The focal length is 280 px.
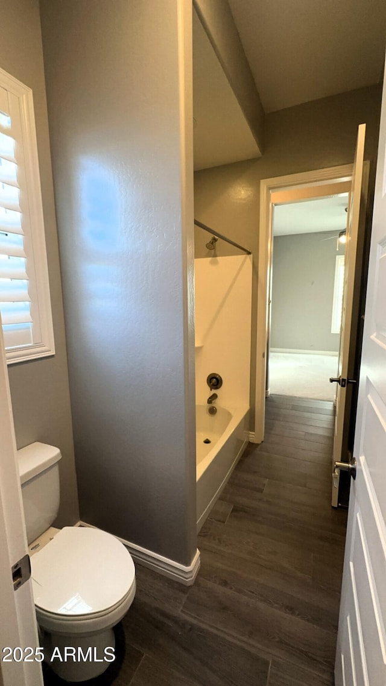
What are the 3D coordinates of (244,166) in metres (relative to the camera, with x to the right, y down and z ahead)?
(0.45, -1.54, 2.48)

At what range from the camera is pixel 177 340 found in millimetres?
1265

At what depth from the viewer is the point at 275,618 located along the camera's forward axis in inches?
51.0

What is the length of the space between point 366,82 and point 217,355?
7.65 ft

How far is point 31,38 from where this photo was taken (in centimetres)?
131

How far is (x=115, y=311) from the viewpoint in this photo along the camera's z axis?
1.39 metres

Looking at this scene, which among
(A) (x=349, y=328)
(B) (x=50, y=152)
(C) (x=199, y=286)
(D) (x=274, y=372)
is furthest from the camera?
(D) (x=274, y=372)

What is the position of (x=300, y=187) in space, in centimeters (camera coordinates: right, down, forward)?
(90, -129, 238)

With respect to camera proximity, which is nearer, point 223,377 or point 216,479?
point 216,479

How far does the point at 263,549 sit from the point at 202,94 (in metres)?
2.70

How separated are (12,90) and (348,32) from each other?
184 cm

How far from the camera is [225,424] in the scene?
8.91ft

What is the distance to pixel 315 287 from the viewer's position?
6.45 m

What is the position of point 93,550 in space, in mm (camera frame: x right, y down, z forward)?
(-412, 862, 1183)

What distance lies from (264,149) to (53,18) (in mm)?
1635

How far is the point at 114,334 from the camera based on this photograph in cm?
142

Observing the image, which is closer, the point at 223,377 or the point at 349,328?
the point at 349,328

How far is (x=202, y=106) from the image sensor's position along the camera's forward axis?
1794 millimetres

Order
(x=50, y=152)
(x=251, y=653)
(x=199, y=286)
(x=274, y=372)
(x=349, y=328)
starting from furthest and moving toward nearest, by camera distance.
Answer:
(x=274, y=372) > (x=199, y=286) > (x=349, y=328) > (x=50, y=152) > (x=251, y=653)

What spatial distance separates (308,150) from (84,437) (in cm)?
262

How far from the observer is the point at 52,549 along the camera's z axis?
119 centimetres

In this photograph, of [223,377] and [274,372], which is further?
[274,372]

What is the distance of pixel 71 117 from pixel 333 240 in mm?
6122
